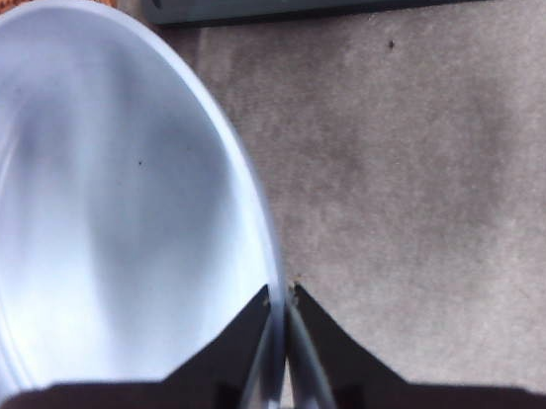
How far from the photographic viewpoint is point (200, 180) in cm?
15.9

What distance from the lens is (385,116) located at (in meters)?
0.228

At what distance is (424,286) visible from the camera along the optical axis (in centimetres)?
21.2

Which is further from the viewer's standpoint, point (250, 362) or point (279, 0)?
point (279, 0)

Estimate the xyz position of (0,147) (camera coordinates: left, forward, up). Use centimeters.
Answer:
(11.9, 19.8, 2.5)

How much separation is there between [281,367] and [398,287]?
119 millimetres

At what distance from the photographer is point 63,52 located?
167 millimetres

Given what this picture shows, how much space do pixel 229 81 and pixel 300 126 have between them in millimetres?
63

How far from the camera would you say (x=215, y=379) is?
7.9 centimetres

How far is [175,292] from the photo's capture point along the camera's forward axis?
172 millimetres

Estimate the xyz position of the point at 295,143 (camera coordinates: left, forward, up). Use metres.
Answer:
(-0.013, 0.257, 0.035)

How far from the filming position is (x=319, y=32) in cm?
25.2

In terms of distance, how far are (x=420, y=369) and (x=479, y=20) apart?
0.166 metres

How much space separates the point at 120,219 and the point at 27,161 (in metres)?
0.053

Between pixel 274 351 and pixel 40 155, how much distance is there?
0.145 meters

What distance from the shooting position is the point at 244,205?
14.7 cm

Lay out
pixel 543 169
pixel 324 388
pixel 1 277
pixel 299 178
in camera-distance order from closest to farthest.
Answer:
pixel 324 388
pixel 543 169
pixel 1 277
pixel 299 178

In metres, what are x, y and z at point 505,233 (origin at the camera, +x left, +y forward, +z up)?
(-0.102, 0.194, -0.013)

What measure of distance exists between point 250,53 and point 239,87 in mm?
21

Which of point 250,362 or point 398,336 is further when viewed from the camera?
point 398,336

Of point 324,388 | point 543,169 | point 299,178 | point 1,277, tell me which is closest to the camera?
point 324,388

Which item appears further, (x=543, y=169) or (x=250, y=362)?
(x=543, y=169)

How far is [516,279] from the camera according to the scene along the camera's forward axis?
19.1cm
